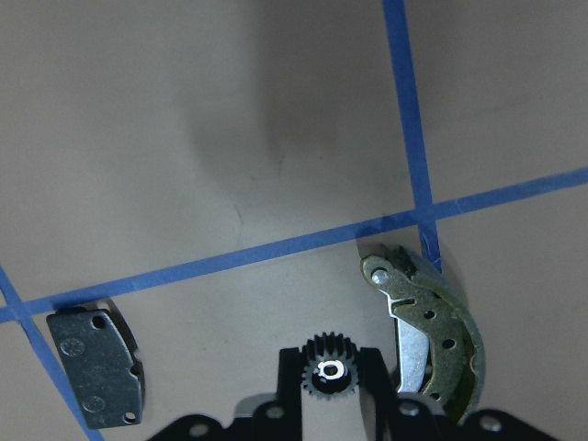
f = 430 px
The range from the camera to pixel (207, 403) is 28.5 cm.
The range from the camera to pixel (20, 28) is 18.9 cm.
The range from the camera to pixel (473, 281) is 25.9 cm.
The range from the camera to pixel (525, 20) is 20.2 cm.
The range from the camera to pixel (2, 235) is 22.8 cm.
The range from the camera to pixel (329, 161) is 22.4 cm.
